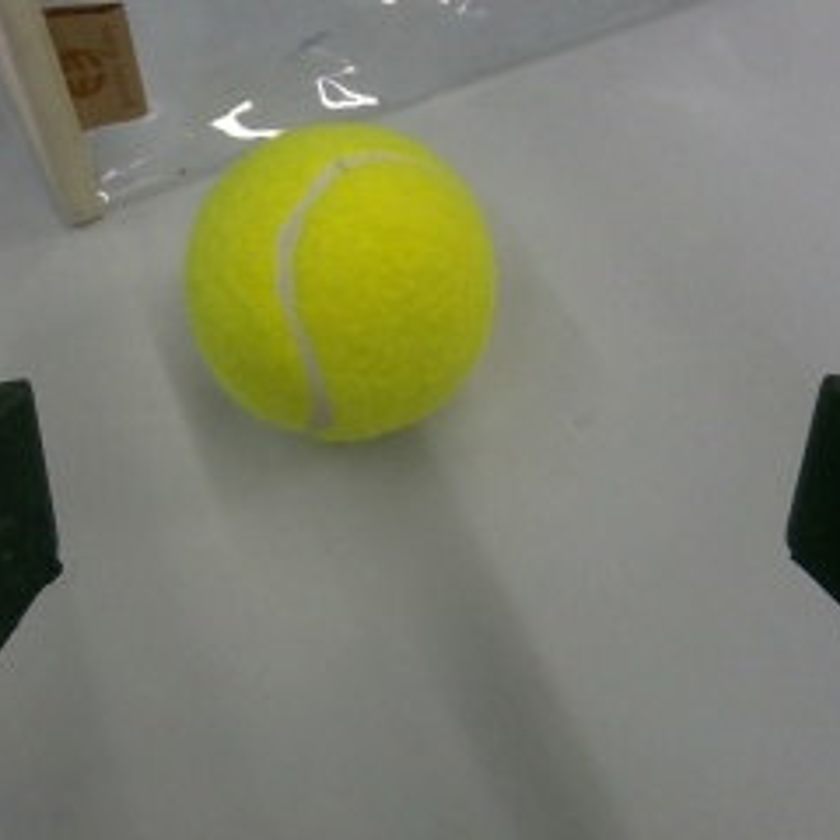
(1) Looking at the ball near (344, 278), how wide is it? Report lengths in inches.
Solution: 2.4in
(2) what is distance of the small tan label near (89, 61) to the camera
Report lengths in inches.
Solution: 6.9in
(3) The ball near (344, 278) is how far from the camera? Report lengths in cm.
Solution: 13.3cm
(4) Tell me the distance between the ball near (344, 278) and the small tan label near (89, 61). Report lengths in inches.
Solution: 3.7in
